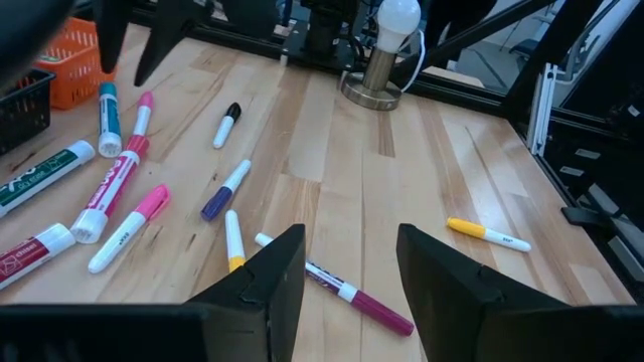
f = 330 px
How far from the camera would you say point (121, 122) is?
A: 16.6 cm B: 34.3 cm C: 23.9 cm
B: 34.3 cm
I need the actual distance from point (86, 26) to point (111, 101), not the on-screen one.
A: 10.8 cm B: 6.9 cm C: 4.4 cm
A: 10.8 cm
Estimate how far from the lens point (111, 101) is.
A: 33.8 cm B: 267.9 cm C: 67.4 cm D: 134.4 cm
A: 33.8 cm
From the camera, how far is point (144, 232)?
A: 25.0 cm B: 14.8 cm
A: 25.0 cm
